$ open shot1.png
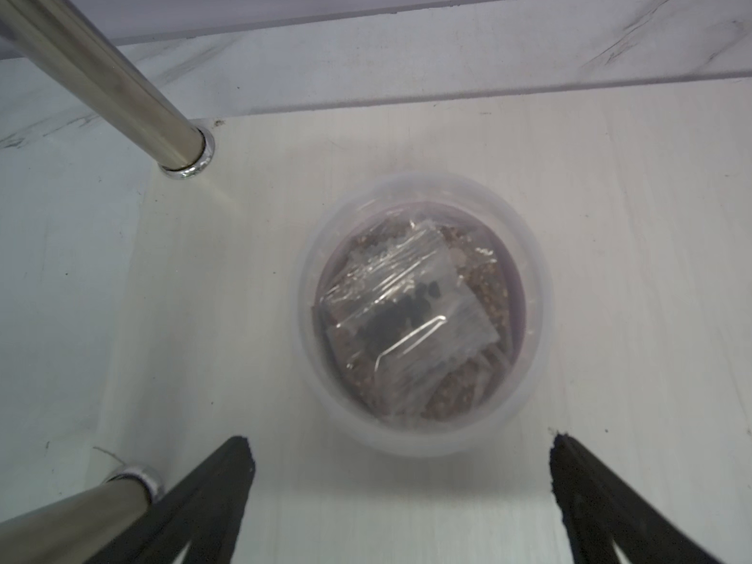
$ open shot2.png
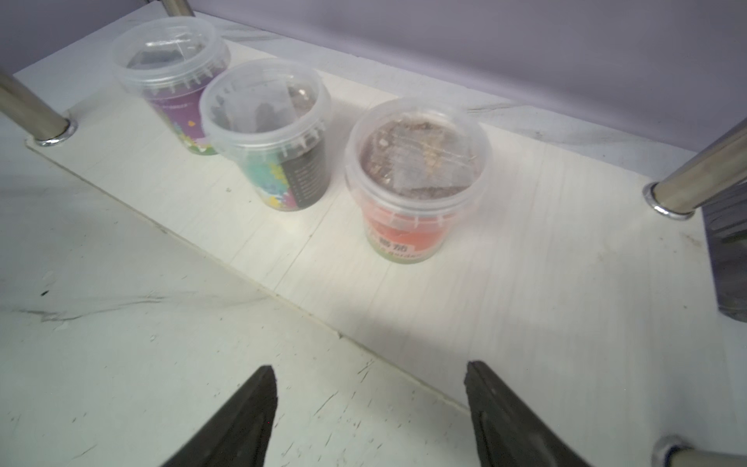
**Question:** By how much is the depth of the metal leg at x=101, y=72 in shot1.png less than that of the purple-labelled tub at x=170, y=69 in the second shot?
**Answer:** 0.033m

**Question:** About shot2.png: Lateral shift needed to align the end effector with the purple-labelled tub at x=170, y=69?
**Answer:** 0.119m left

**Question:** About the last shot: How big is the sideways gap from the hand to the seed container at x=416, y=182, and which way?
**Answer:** 0.021m right

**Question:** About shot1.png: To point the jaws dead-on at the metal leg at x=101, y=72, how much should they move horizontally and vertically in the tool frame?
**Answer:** 0.114m left, then 0.096m up

